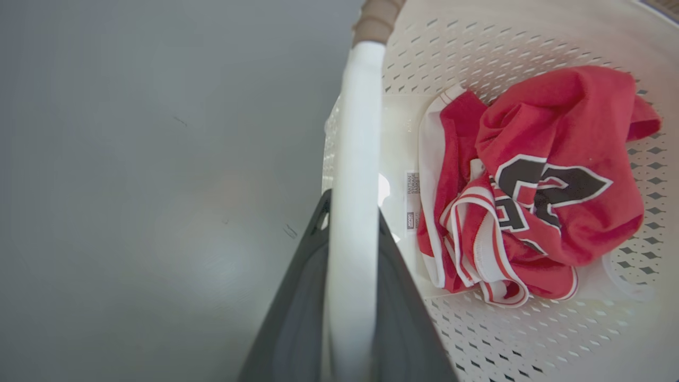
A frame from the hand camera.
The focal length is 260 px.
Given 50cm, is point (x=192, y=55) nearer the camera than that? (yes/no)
Yes
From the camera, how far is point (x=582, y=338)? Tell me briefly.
Point (x=582, y=338) sits 17.6cm from the camera.
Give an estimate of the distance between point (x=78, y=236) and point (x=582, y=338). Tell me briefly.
Point (x=78, y=236) and point (x=582, y=338) sit about 40.1cm from each other.
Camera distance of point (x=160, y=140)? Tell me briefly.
In camera coordinates, point (x=160, y=140) has a depth of 20.9cm.
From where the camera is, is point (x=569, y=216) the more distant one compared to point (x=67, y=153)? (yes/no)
No
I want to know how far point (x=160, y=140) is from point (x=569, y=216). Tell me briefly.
The direct distance between point (x=160, y=140) and point (x=569, y=216) works out to 30.6cm.
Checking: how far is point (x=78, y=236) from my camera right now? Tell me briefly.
Point (x=78, y=236) sits 20.6cm from the camera.
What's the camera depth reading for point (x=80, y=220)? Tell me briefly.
Measured from the camera, point (x=80, y=220) is 20.5cm away.
